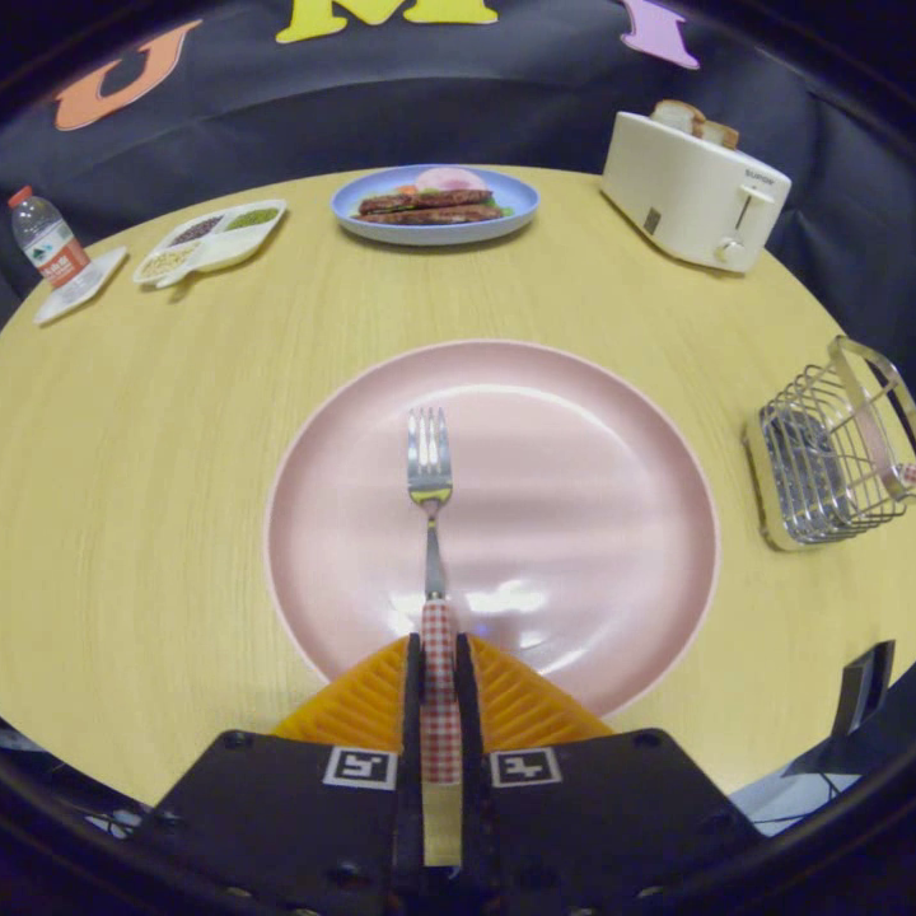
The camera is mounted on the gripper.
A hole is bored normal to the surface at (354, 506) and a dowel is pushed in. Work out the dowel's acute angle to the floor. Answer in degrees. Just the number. 84
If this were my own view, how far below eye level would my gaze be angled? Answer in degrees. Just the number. 63
